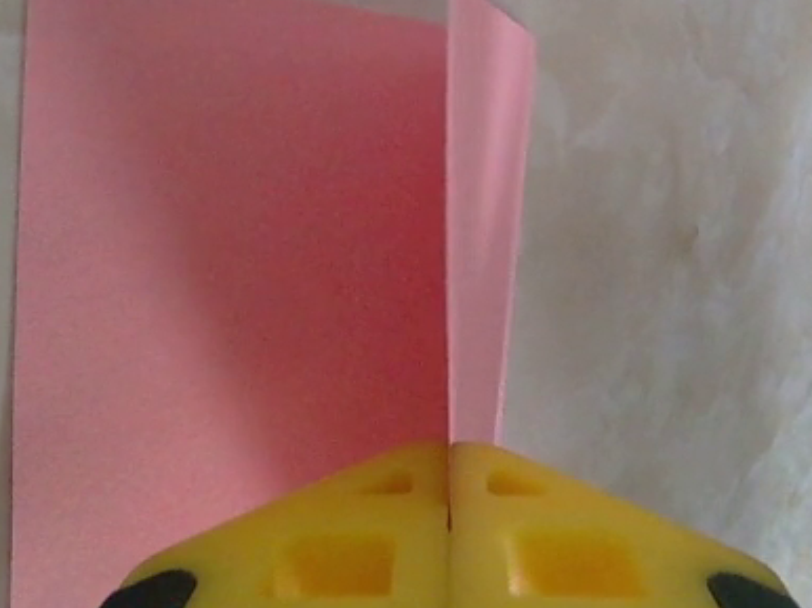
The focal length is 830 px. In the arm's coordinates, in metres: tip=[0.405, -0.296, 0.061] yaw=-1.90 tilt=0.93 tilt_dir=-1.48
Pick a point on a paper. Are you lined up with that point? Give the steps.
Paper: at (238, 304)
Spot straight below the gripper: (219, 394)
Offset right in the image ≈ 0.003 m
Offset up in the image ≈ 0.013 m
Image right, in the arm's axes = (cos(yaw), sin(yaw)) = (cos(-1.90), sin(-1.90)) = (-0.323, -0.946)
Image up, in the arm's axes = (-sin(yaw), cos(yaw)) = (0.946, -0.323)
Move = offset right · image right + offset up · image up = 0.003 · (-0.323, -0.946) + 0.013 · (0.946, -0.323) = (0.011, -0.007) m
Goal = tip + move = (0.405, -0.296) + (0.011, -0.007) = (0.416, -0.303) m
Distance to move = √(0.011² + (-0.007)²) = 0.013 m
Lined up (within 0.02 m)? 0.013 < 0.02, so yes
